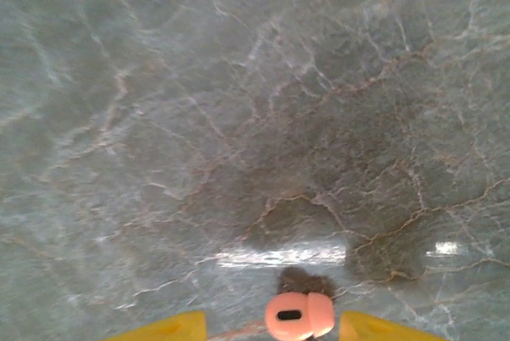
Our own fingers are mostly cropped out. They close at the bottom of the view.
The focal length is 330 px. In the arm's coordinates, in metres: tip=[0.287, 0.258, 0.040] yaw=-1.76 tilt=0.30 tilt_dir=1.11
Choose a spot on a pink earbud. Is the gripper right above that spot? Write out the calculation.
Pink earbud: at (297, 316)
Where the gripper would land: (285, 297)
Gap right in the image ≈ 0.004 m
Gap up in the image ≈ -0.004 m
Image right, in the arm's axes = (cos(yaw), sin(yaw)) = (cos(-1.76), sin(-1.76)) = (-0.188, -0.982)
Image up, in the arm's axes = (-sin(yaw), cos(yaw)) = (0.982, -0.188)
Move = gap right × image right + gap up × image up = 0.004 × (-0.188, -0.982) + (-0.004) × (0.982, -0.188) = (-0.005, -0.003) m
New position = tip + move = (0.287, 0.258) + (-0.005, -0.003) = (0.282, 0.255) m
Length of the move = √((-0.005)² + (-0.003)²) = 0.006 m
Lined up (within 0.02 m)? 0.006 < 0.02, so yes
